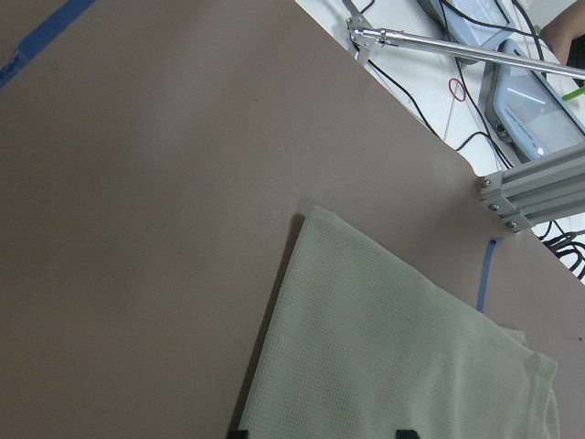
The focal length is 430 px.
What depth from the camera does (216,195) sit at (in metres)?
0.27

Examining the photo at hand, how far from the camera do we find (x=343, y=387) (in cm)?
28.5

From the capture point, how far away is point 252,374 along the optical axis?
25.3 centimetres

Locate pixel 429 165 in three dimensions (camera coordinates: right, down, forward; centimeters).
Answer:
(13.1, -5.4, 40.9)

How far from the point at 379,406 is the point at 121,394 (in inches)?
6.93

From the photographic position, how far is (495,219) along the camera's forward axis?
1.464ft

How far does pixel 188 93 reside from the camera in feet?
0.92

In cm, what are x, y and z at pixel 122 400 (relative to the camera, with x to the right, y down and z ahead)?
(-8.4, 8.8, 21.1)

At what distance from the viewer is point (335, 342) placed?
29.2 cm

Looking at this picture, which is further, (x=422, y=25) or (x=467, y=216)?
(x=422, y=25)

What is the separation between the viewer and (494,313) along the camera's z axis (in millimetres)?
408

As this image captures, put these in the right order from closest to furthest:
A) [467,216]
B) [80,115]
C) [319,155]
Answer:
1. [80,115]
2. [319,155]
3. [467,216]

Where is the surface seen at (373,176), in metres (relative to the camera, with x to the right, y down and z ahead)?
(0.068, -0.038, 0.361)

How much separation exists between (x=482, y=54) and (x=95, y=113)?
0.63 meters

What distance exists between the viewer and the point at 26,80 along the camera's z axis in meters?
0.23

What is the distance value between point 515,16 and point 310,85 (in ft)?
2.61

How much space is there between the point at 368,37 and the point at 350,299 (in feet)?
1.28

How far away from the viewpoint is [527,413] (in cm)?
39.4

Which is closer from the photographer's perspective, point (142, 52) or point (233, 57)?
point (142, 52)

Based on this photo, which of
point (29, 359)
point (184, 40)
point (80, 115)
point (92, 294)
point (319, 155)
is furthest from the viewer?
point (319, 155)

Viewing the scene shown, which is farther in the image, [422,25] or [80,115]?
[422,25]

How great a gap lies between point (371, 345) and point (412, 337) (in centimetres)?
4.5

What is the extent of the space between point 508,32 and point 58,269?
34.57 inches
